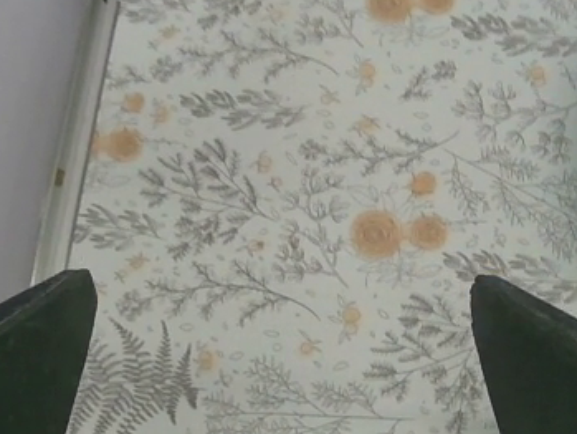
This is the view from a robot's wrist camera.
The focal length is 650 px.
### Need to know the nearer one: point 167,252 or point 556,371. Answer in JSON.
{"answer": "point 556,371"}

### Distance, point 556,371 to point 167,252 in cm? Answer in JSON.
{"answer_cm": 44.2}

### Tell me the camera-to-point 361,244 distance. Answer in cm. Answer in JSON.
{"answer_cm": 51.1}

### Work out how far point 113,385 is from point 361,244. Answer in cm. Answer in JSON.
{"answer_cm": 22.2}

